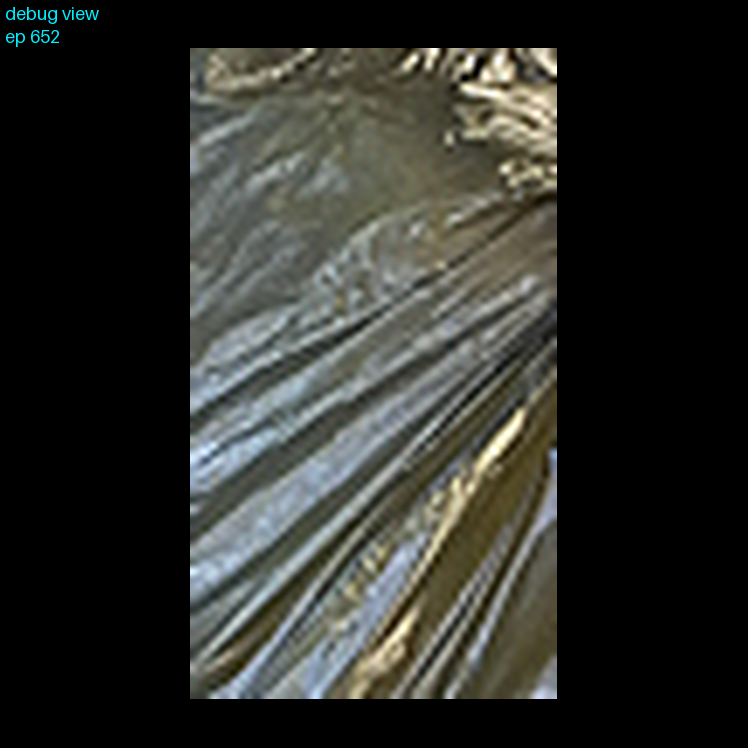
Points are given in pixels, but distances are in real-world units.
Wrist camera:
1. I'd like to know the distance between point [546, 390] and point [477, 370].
Roughly 1.5 centimetres.
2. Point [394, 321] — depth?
That's 13.4 centimetres.
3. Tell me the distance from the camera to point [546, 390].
That's 12.6 centimetres.
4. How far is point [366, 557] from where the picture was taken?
I'd say 13.5 centimetres.
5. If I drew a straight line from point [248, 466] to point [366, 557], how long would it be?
3.2 centimetres or so.
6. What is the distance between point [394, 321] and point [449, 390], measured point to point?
roughly 1.9 centimetres
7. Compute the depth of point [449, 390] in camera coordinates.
Close to 13.0 centimetres.
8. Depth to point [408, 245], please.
About 13.4 centimetres.
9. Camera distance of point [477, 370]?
Estimated at 12.8 centimetres.
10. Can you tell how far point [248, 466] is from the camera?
Approximately 14.1 centimetres.
